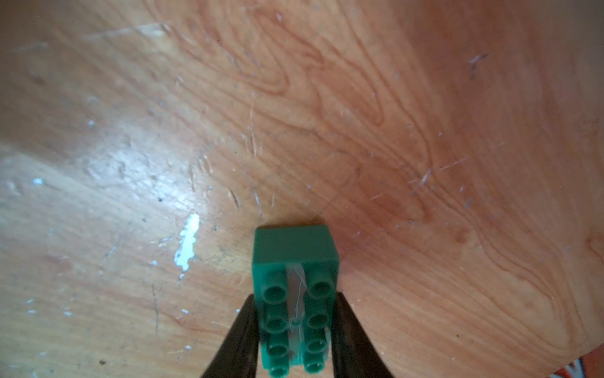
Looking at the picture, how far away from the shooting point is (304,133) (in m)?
0.08

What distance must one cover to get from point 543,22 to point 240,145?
11.3 centimetres

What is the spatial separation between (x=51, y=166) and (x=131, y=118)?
3.1 centimetres

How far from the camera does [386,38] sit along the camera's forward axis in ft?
0.22

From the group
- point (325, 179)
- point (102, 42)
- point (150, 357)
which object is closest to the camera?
point (102, 42)

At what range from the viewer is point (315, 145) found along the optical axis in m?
0.08

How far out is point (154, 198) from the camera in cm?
7.8

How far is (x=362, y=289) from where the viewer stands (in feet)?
0.39

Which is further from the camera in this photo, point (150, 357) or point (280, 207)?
point (150, 357)

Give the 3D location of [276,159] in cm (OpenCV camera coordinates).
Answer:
(-0.7, -0.9, 7.9)

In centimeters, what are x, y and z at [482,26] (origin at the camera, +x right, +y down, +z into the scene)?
(6.3, -4.9, 7.1)

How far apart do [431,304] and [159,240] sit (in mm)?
159

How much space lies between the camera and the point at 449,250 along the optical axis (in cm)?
11.5

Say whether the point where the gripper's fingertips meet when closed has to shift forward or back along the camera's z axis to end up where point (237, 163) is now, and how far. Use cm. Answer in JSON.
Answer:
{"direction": "back", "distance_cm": 1.8}

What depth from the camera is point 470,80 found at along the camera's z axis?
7.8 cm

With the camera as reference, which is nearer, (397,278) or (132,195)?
(132,195)

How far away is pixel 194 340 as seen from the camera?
0.370 feet

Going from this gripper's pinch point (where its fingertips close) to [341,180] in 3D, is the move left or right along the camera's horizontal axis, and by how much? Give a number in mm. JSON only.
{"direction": "right", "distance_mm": 18}

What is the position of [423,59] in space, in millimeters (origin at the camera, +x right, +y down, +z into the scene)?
(44, -40, 72)

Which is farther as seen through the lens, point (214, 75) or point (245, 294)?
point (245, 294)

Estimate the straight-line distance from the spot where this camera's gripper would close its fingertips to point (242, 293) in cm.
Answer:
2.8

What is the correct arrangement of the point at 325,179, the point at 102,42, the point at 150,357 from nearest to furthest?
the point at 102,42
the point at 325,179
the point at 150,357

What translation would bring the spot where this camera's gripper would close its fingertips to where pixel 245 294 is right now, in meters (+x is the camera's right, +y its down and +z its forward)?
(-0.025, 0.000, 0.010)

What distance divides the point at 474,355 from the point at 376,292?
5.52 inches

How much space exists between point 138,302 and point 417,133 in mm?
139

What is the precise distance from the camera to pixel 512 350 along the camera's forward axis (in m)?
0.18

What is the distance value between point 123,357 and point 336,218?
0.424 feet
